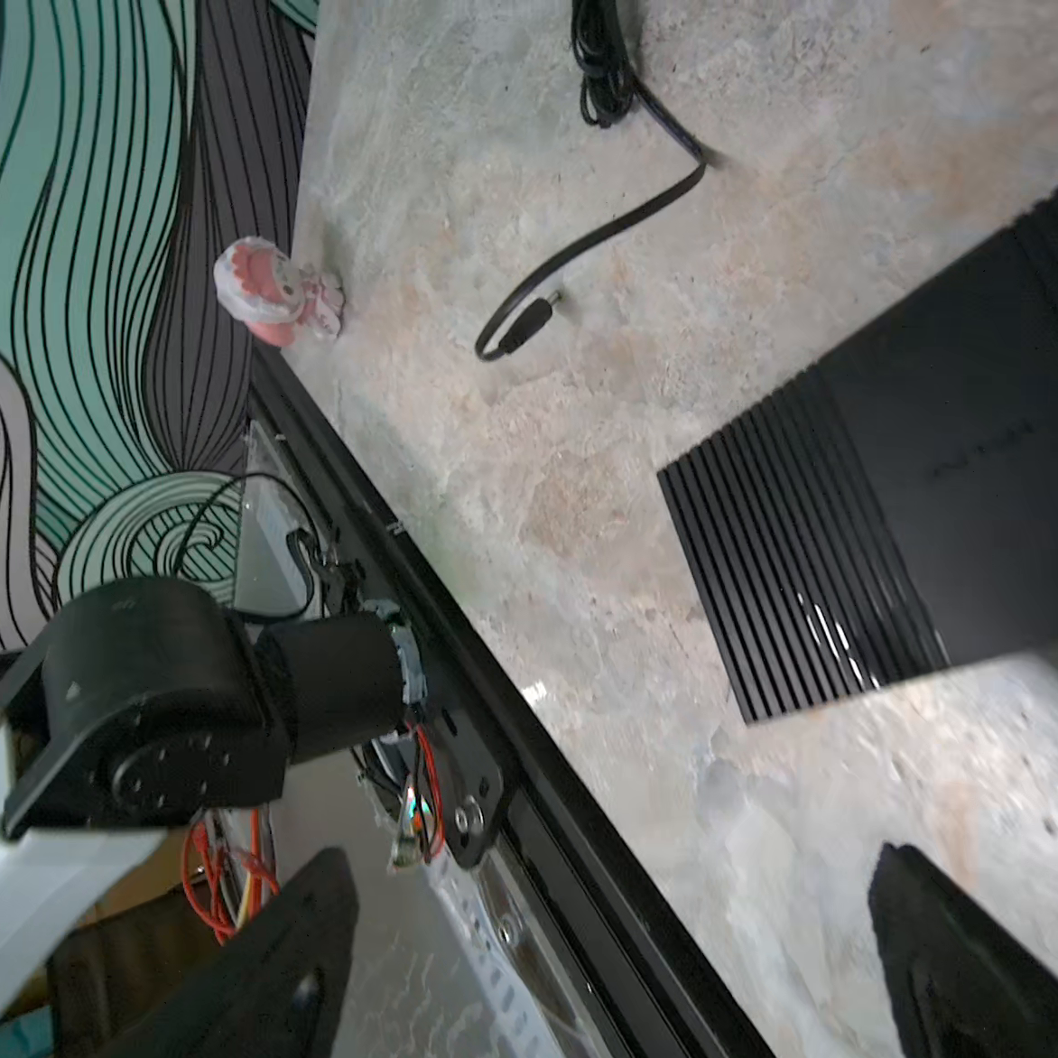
Prompt: Would a 3.4 inches slot accommodate the pink toy at x=279, y=292 widthwise?
Response: yes

